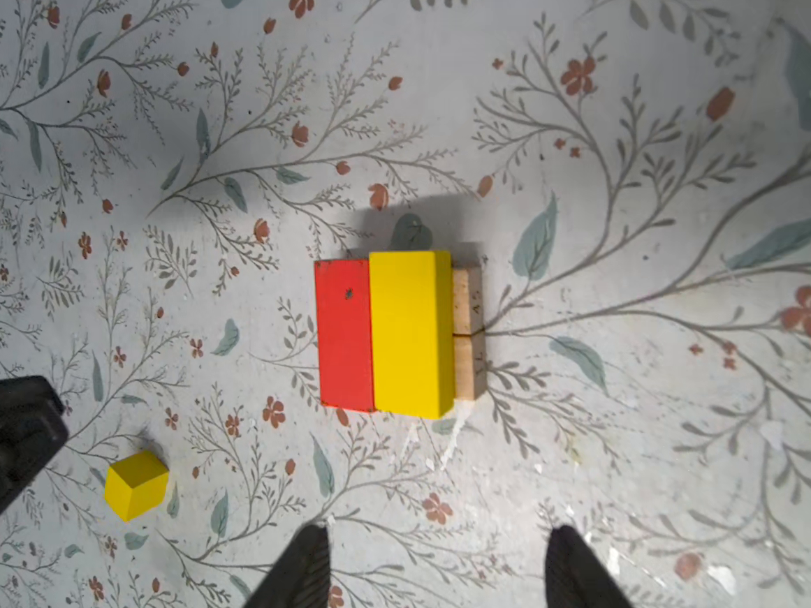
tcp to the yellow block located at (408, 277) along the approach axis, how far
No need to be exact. 10 cm
